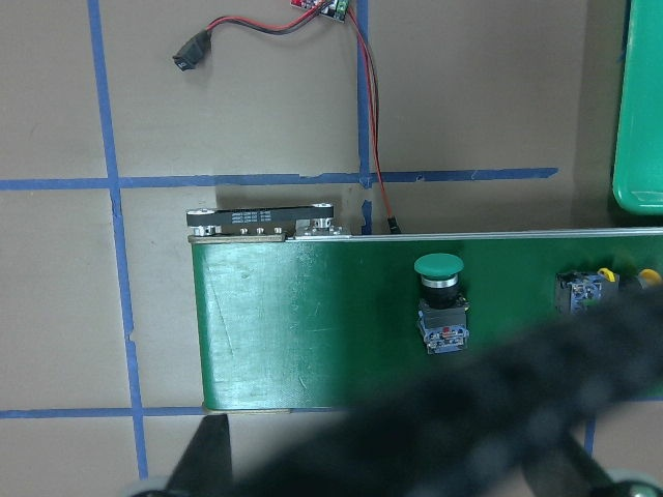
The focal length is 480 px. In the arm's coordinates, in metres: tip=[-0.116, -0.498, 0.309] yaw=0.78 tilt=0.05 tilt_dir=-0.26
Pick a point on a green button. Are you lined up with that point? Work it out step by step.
Green button: pixel (433, 266)
Going straight down, the gripper lands at: (343, 273)
Error right in the picture ≈ 0.074 m
Error up in the picture ≈ 0.006 m
Picture right, in the arm's axes = (cos(yaw), sin(yaw)) = (cos(0.78), sin(0.78)) = (0.711, 0.703)
Picture up, in the arm's axes = (-sin(yaw), cos(yaw)) = (-0.703, 0.711)
Move = error right × picture right + error up × picture up = 0.074 × (0.711, 0.703) + 0.006 × (-0.703, 0.711) = (0.048, 0.056) m
Goal = tip + move = (-0.116, -0.498) + (0.048, 0.056) = (-0.068, -0.442) m
Distance to move = √(0.048² + 0.056²) = 0.074 m
Lined up (within 0.02 m)? 0.074 ≥ 0.02, so no
